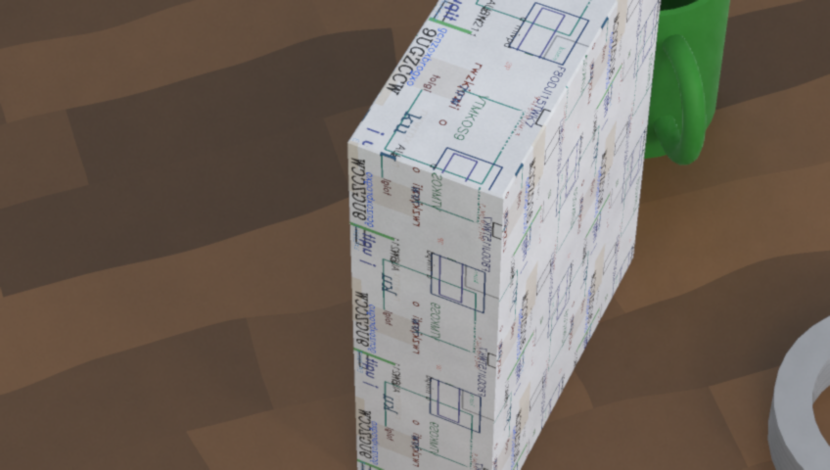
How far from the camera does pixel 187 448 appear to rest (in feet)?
3.523

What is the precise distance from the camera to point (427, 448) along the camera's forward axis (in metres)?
1.027

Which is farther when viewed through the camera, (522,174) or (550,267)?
(550,267)

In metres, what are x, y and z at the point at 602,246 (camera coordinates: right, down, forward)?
(0.077, 0.005, 1.067)

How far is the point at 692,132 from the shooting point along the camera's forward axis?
110.6 cm

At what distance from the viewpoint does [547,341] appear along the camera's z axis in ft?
3.383

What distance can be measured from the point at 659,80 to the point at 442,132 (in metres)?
0.248

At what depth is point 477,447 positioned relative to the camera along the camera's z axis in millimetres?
1010

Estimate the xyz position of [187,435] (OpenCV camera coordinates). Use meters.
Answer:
(-0.094, 0.083, 1.078)

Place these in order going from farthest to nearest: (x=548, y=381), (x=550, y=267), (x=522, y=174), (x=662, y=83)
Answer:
1. (x=662, y=83)
2. (x=548, y=381)
3. (x=550, y=267)
4. (x=522, y=174)

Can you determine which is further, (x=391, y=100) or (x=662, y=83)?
(x=662, y=83)

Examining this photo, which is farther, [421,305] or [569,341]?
[569,341]

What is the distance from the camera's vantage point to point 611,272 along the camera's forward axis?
1.102 meters

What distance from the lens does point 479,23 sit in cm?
93.8

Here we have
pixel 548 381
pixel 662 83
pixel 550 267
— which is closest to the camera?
pixel 550 267

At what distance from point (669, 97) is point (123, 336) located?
259mm

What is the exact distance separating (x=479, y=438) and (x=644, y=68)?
15.9 centimetres

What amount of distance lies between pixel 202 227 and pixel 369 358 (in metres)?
0.175

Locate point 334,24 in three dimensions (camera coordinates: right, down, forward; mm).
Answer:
(-38, -98, 1223)

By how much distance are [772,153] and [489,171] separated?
31.1cm

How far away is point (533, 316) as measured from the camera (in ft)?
3.259

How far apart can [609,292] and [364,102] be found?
158 mm

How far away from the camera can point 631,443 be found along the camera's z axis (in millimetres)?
1076
